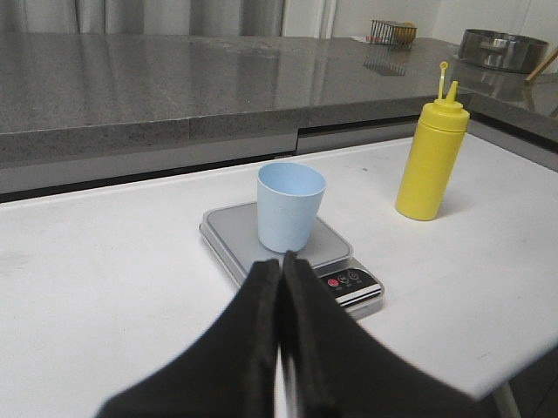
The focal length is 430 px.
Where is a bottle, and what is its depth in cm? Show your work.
Location: (432, 157)
Opposite edges: (414, 135), (459, 150)
Apparent span = sqrt((459 - 414)**2 + (150 - 135)**2) = 47 px
True span ~ 6.2 cm
Depth = focal length * true span / apparent span = 430 * 6.2 / 47 = 56.7 cm
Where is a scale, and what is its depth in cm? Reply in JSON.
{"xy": [231, 233], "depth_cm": 49.4}
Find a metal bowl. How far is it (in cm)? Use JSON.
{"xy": [506, 49], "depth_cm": 124.4}
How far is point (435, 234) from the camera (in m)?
0.608
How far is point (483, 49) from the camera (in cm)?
128.5
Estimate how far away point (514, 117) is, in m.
0.938
